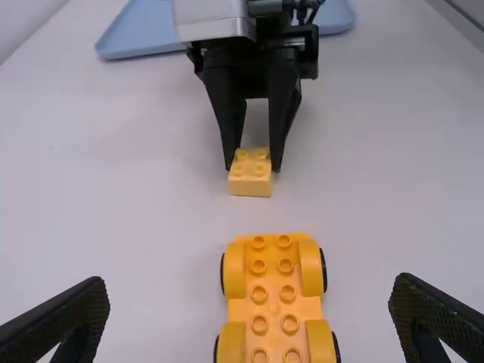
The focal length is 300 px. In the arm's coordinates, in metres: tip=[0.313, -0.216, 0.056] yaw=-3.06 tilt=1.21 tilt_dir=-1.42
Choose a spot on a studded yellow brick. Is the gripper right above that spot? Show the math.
Studded yellow brick: pixel (251, 178)
Going straight down, the gripper lands at: (274, 347)
Offset right in the image ~ -0.009 m
Offset up in the image ~ 0.117 m
Image right, in the arm's axes = (cos(yaw), sin(yaw)) = (cos(-3.06), sin(-3.06)) = (-0.997, -0.082)
Image up, in the arm's axes = (-sin(yaw), cos(yaw)) = (0.082, -0.997)
Move = offset right * image right + offset up * image up = -0.009 * (-0.997, -0.082) + 0.117 * (0.082, -0.997) = (0.019, -0.116) m
Goal = tip + move = (0.313, -0.216) + (0.019, -0.116) = (0.332, -0.332) m
Length of the move = sqrt(0.019**2 + (-0.116)**2) = 0.118 m
Lined up (within 0.02 m)? 0.118 >= 0.02, so no
